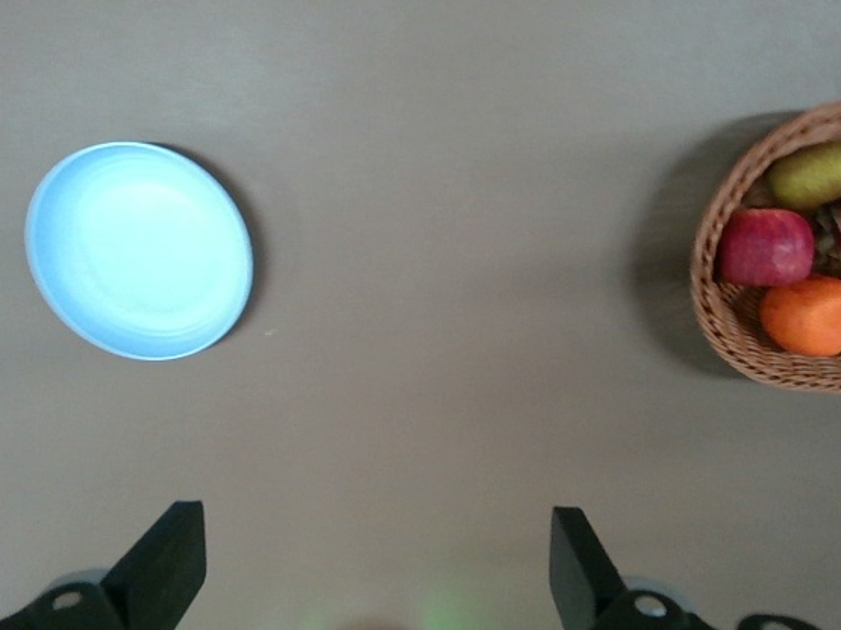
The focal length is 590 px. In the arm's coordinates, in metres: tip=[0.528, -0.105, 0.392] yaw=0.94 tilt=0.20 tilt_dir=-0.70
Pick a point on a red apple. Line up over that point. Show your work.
Red apple: at (762, 246)
Spot straight below the gripper: (409, 264)
Gap right in the image ≈ 0.277 m
Gap up in the image ≈ 0.026 m
Image right, in the arm's axes = (cos(yaw), sin(yaw)) = (cos(0.94), sin(0.94)) = (0.590, 0.808)
Image up, in the arm's axes = (-sin(yaw), cos(yaw)) = (-0.808, 0.590)
Move = gap right × image right + gap up × image up = 0.277 × (0.590, 0.808) + 0.026 × (-0.808, 0.590) = (0.142, 0.239) m
Target = tip + move = (0.528, -0.105) + (0.142, 0.239) = (0.670, 0.134) m
Length of the move = √(0.142² + 0.239²) = 0.278 m
Lined up before the move (within 0.02 m)? 0.278 ≥ 0.02, so no
